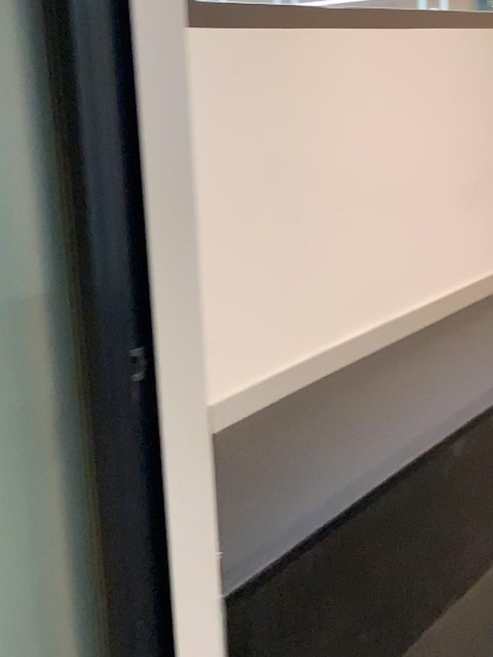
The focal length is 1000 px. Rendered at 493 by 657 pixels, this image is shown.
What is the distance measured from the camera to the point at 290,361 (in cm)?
302

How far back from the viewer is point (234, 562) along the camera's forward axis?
1981mm

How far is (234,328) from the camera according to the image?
2.75 m

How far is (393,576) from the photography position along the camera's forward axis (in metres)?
2.48

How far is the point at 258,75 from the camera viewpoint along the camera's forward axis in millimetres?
2714

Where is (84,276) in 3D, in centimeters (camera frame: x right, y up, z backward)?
(-22, 7, -132)

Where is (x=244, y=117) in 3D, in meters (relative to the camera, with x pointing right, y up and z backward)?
(-0.01, 0.57, -2.68)

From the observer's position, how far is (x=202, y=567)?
72.8 inches

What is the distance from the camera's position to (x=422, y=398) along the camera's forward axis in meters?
2.92

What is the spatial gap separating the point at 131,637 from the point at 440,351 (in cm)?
203

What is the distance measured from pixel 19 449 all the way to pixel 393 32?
93.7 inches

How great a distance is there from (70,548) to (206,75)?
1424 mm

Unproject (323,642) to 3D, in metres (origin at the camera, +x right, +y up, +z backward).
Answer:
(0.17, -0.68, -2.20)

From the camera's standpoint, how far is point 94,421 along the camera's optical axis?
55.5 inches

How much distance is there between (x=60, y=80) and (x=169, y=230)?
18.9 inches

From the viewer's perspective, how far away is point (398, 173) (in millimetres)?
3471
